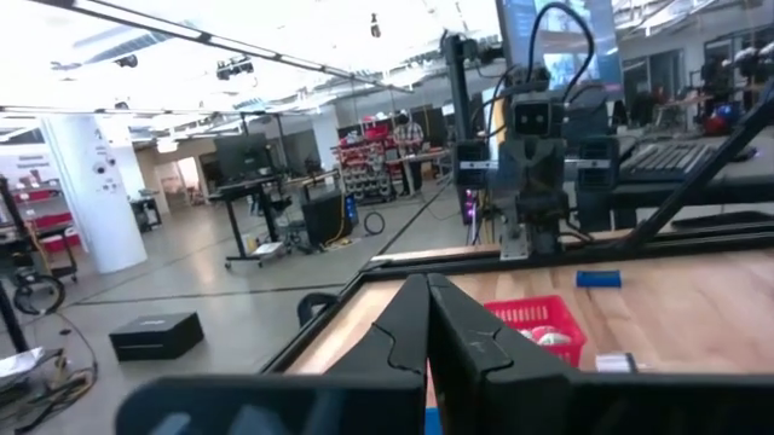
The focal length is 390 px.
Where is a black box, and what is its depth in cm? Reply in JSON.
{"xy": [160, 336], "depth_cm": 255.5}
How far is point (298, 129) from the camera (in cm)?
548.4
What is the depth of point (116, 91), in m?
4.800
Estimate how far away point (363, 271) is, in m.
0.837
